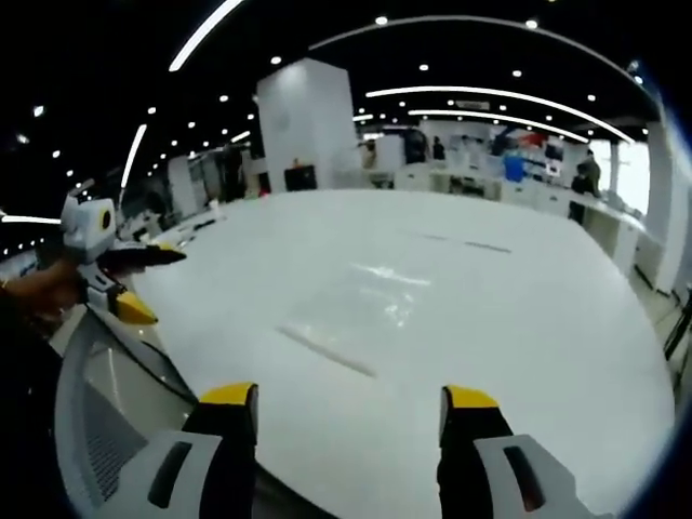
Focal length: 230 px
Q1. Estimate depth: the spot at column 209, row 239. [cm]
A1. 82.1 cm

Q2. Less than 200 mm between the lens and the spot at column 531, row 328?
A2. No

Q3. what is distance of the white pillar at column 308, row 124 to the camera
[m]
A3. 2.320 m

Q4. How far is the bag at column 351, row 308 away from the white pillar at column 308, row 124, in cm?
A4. 278.5 cm

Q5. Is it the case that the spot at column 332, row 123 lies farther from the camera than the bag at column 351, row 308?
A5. Yes

